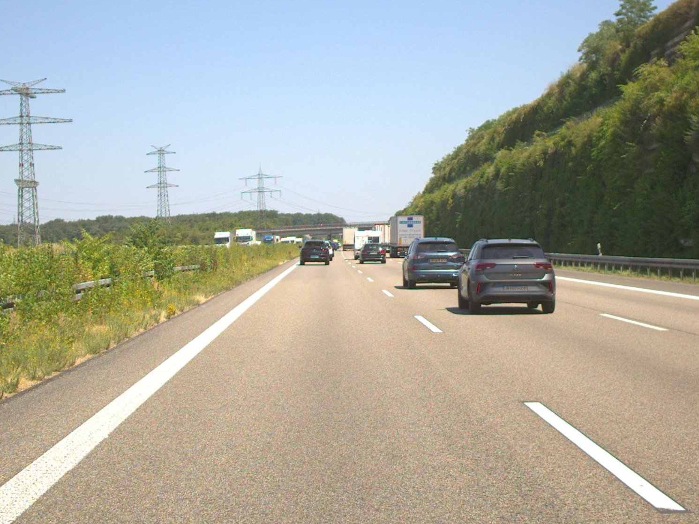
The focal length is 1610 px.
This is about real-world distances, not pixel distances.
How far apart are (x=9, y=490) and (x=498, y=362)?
10.9 meters

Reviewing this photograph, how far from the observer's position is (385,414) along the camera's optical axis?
14024 mm

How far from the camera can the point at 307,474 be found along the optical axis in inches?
410

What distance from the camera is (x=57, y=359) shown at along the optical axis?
1875cm

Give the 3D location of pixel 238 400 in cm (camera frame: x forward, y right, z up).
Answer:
(1518, -105, -131)

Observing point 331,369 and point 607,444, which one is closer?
point 607,444

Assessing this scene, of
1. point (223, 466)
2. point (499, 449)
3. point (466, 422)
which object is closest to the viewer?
point (223, 466)

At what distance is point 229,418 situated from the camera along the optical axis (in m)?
13.7

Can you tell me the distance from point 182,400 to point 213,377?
2606 millimetres

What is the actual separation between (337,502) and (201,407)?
17.7 ft

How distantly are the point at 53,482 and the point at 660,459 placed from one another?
4.15 m

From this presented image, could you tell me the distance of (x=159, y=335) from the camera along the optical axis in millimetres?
25315

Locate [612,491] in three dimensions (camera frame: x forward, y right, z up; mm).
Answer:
(9738, 1591, -1383)

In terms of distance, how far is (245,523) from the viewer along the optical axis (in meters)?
8.62

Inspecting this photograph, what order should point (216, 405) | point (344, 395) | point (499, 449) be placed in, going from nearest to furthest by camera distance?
1. point (499, 449)
2. point (216, 405)
3. point (344, 395)

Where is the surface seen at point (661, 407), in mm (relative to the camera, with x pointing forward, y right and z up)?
(14681, 2846, -1315)

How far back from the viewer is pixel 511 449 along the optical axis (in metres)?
11.7

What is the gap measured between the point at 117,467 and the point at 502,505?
9.51ft

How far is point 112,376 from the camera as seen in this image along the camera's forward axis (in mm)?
17791

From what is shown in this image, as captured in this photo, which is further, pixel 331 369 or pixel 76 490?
pixel 331 369

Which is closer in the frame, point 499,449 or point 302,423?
point 499,449

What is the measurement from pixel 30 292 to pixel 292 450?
13215 millimetres

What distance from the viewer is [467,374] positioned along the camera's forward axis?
59.5 ft
